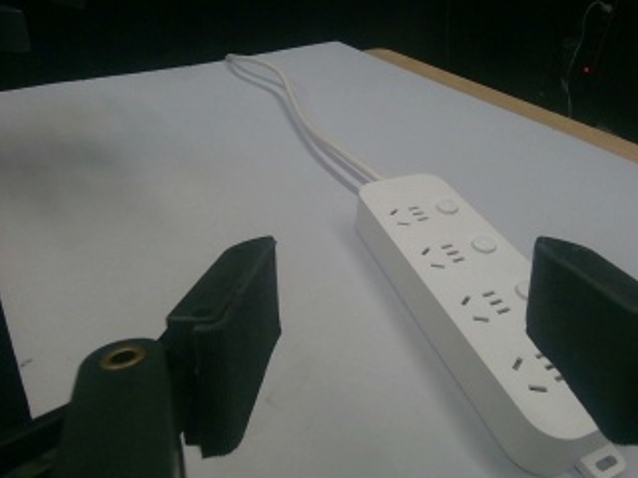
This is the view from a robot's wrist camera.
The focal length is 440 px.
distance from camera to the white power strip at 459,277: 9 inches.
